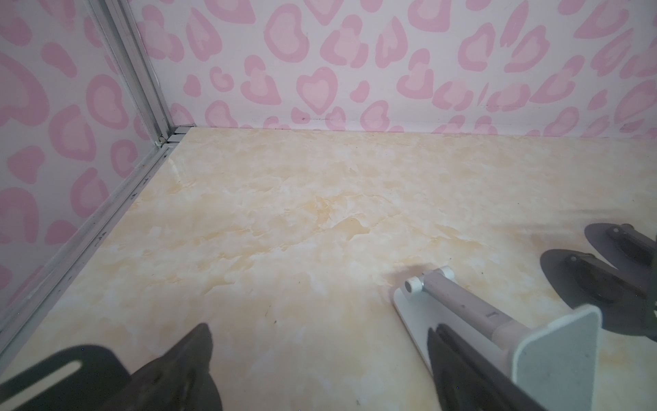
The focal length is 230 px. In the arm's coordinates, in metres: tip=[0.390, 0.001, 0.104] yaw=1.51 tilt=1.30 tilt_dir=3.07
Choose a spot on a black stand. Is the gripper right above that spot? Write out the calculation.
Black stand: at (586, 277)
Where the gripper would land: (312, 395)
Offset right in the image ≈ 0.264 m
Offset up in the image ≈ 0.082 m
Image right, in the arm's axes = (cos(yaw), sin(yaw)) = (cos(1.51), sin(1.51)) = (0.061, 0.998)
Image up, in the arm's axes = (-sin(yaw), cos(yaw)) = (-0.998, 0.061)
Move = offset right * image right + offset up * image up = 0.264 * (0.061, 0.998) + 0.082 * (-0.998, 0.061) = (-0.066, 0.268) m
Goal = tip + move = (0.390, 0.001) + (-0.066, 0.268) = (0.324, 0.269) m
Length of the move = sqrt((-0.066)^2 + 0.268^2) = 0.276 m
Lined up (within 0.02 m)? 0.276 >= 0.02, so no
